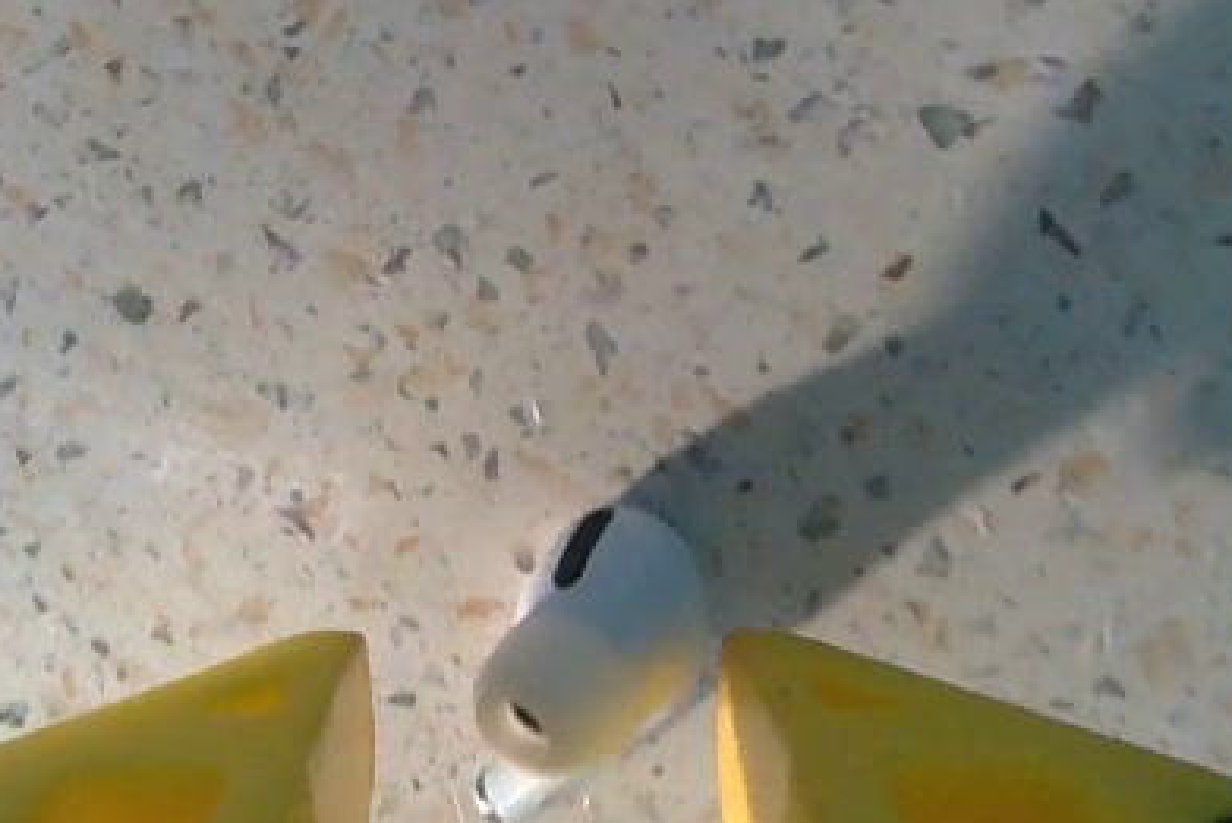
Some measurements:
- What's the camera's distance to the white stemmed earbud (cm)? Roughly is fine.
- Around 9 cm.
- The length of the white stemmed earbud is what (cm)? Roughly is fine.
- Around 2 cm.
